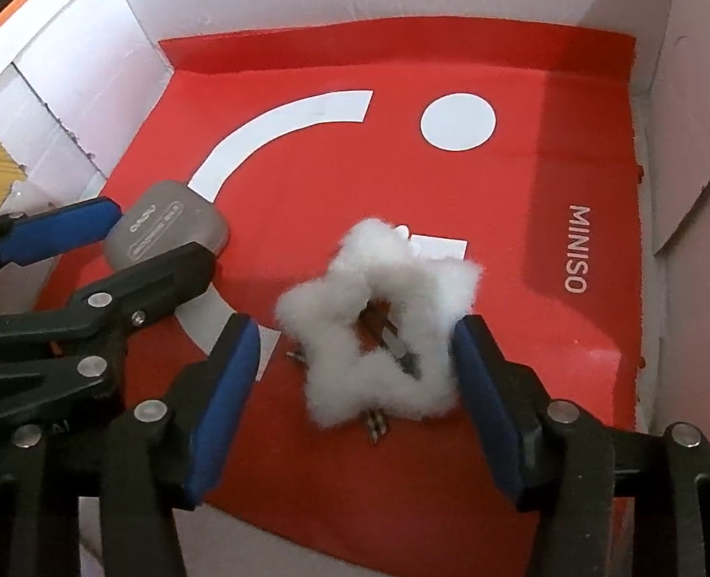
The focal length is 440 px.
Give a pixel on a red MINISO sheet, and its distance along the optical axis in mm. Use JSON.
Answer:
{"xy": [498, 186], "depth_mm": 156}

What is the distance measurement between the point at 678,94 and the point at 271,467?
189 millimetres

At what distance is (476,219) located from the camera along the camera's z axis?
0.502 feet

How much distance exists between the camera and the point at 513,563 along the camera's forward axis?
0.099 meters

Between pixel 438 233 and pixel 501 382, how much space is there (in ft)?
0.252

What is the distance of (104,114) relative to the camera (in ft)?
0.659

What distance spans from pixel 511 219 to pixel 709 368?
88 millimetres

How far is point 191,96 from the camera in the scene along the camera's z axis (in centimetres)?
22.4

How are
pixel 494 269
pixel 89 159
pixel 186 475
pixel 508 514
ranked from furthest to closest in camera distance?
pixel 89 159
pixel 494 269
pixel 508 514
pixel 186 475

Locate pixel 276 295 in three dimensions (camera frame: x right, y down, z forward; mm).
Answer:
(-28, 3, 160)

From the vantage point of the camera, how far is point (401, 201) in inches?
6.46

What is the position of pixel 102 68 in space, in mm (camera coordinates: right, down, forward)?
(-140, -114, 190)

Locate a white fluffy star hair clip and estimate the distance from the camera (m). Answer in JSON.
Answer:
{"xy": [381, 322], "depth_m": 0.135}

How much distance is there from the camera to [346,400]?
0.126 meters

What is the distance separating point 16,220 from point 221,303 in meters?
0.092

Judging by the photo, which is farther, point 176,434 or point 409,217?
point 409,217

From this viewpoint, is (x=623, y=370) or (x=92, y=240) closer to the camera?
(x=623, y=370)

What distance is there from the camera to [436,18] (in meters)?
0.163

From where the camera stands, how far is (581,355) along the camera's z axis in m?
0.122
